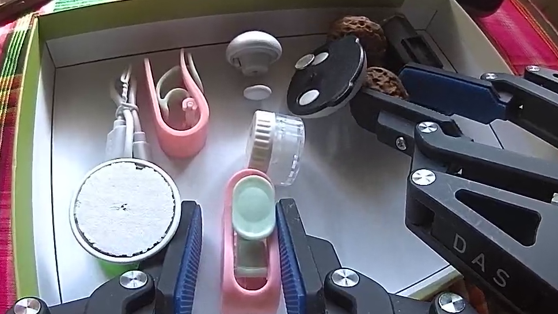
Q1. If the gripper were directly over the white puck at pixel (124, 210) but should be over the black disc at pixel (329, 83), which way should it shift to correct the error, left or right?
1) left
2) right
A1. 2

Q2. Under the convention that brightness falls off with distance from the lens in a depth image, which object shows up more dimly, the black disc at pixel (329, 83) or the white puck at pixel (124, 210)?
1) the white puck
2) the black disc
A2. 2

Q3. Moving at the same steady speed straight from the camera, which could the gripper reach last, the white puck at pixel (124, 210) or the black disc at pixel (329, 83)?
1) the white puck
2) the black disc
A3. 2

Q4. Starting at the white puck at pixel (124, 210) in the picture, which direction, right or left, leads horizontally to the black disc at pixel (329, 83)?
1) left
2) right
A4. 2

